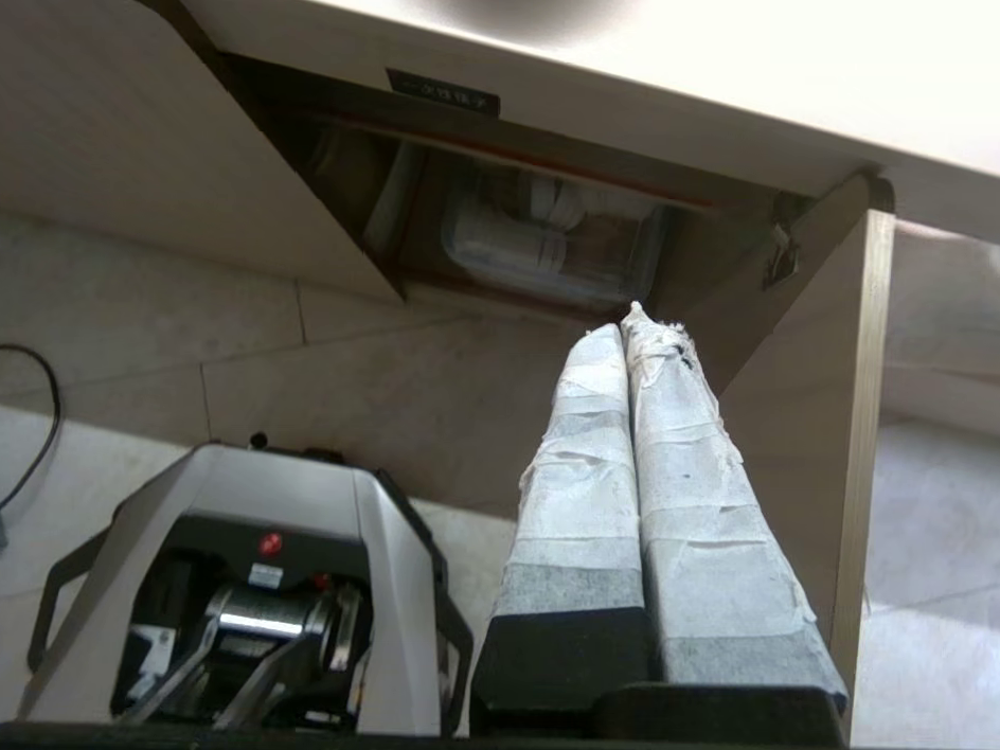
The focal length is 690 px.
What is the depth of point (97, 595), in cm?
94.8
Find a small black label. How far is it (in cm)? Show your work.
Position in the image: (423, 87)
Edges: (389, 78), (499, 107)
Apparent size = √((499 - 389)² + (107 - 78)²) = 114 px
Physical size ≈ 6.7 cm
Depth = focal length · physical size / apparent size = 690 · 6.7 / 114 = 40.6 cm
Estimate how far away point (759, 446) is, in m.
0.49
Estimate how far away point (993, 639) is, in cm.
128.1
